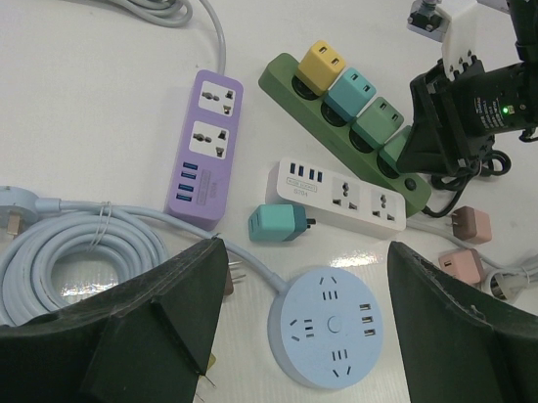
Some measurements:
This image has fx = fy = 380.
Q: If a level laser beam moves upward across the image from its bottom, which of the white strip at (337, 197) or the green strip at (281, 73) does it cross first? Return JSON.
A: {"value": "the white strip"}
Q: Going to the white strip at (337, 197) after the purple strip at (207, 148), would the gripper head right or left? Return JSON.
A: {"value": "right"}
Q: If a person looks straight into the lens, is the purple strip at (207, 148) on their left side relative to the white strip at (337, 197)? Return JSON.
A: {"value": "no"}
